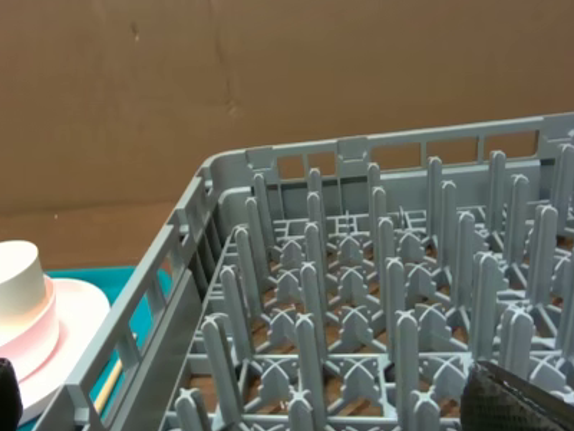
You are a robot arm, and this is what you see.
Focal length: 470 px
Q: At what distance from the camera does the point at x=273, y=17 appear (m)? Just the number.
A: 0.534
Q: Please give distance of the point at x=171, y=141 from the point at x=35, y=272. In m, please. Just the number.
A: 0.312
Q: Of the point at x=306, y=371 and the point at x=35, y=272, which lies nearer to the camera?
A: point at x=306, y=371
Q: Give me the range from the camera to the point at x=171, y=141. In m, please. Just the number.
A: 0.618
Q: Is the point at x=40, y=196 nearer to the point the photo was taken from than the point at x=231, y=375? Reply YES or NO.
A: NO.
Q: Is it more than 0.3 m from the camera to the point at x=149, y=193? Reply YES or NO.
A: YES.
